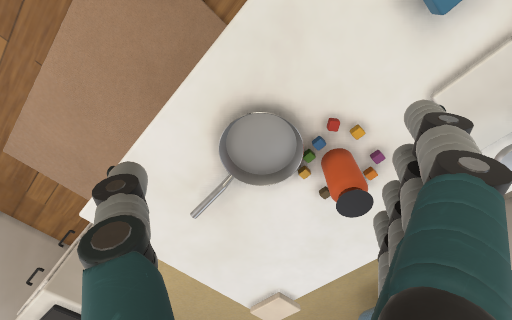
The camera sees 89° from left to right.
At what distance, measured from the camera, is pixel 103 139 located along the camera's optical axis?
1.54m

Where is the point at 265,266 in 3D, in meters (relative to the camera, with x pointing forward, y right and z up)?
(0.894, 0.033, -0.367)

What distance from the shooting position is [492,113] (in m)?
0.56

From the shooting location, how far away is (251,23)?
498 mm

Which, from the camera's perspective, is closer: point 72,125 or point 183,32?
point 183,32

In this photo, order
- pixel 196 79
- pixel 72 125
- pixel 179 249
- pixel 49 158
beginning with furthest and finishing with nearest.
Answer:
1. pixel 49 158
2. pixel 72 125
3. pixel 179 249
4. pixel 196 79

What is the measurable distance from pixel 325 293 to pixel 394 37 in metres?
1.41

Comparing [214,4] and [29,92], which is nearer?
[214,4]

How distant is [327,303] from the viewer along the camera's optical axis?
5.036 feet

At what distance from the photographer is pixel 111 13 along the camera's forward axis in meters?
1.18

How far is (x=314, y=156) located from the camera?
24.66 inches

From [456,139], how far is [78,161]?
1.94 m

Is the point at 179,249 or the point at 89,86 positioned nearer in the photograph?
the point at 179,249

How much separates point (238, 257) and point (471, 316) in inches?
35.20

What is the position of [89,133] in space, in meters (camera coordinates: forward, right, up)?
(1.519, -0.974, 0.155)

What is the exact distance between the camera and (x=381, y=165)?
657mm

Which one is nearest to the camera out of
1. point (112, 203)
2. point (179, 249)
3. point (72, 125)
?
point (112, 203)

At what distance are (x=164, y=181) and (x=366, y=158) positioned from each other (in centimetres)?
53.5

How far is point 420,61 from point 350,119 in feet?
0.56

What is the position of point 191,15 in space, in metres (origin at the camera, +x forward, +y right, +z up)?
(1.171, -0.291, 0.652)

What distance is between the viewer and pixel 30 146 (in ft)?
5.20

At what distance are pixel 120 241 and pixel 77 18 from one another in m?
1.51

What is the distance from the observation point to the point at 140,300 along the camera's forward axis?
0.245 ft
